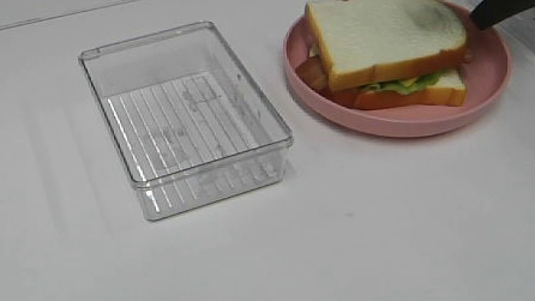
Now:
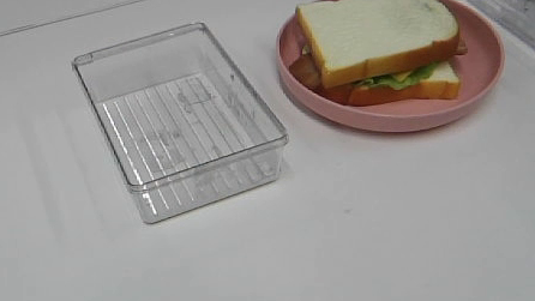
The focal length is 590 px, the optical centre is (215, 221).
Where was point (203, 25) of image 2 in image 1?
[211, 24]
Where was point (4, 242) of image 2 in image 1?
[5, 235]
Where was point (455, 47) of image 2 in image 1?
[462, 55]
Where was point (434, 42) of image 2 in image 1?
[442, 50]
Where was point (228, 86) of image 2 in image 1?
[234, 86]
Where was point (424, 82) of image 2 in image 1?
[430, 88]
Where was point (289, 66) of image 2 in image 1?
[296, 68]
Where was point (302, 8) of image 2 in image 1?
[312, 6]
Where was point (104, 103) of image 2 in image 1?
[110, 99]
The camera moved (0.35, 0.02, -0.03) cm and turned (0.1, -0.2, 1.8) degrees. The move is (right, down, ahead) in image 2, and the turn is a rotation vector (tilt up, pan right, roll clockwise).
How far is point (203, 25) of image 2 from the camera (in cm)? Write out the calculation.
In image 1: (211, 24)
Lens distortion: small
Corrected for the turn = (211, 24) rotated by (-0.1, 0.2, -1.8) degrees = (207, 25)
Parallax in x = 207 - 203 = 4 px, too small to triangulate
Depth by eye: about 56.6 cm
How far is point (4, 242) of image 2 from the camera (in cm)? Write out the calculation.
In image 1: (5, 235)
Lens distortion: small
Corrected for the turn = (5, 235) rotated by (-0.1, 0.2, -1.8) degrees = (8, 243)
Parallax in x = 8 - 4 = 4 px, too small to triangulate
Depth by eye: about 47.2 cm
